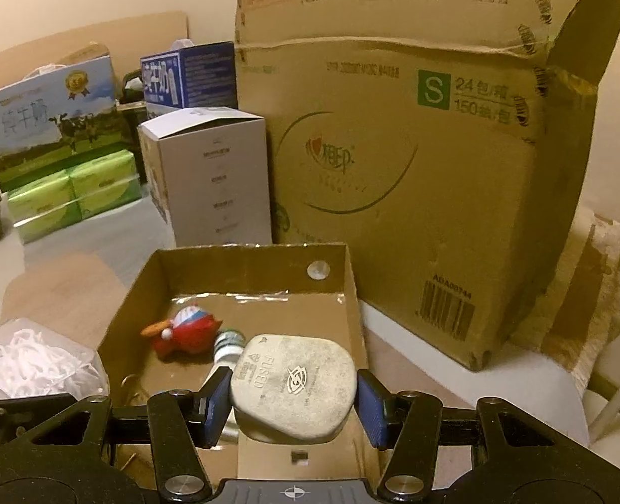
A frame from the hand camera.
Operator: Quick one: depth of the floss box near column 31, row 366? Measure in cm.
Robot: 14.0 cm
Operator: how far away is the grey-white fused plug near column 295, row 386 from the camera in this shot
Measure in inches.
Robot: 4.8 in
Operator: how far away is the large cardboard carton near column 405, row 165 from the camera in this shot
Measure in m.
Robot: 0.302 m
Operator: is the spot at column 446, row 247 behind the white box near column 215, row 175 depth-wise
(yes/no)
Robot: No
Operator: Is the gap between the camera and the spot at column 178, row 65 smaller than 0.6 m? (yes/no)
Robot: Yes
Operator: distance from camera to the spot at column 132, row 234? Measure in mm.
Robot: 557 mm
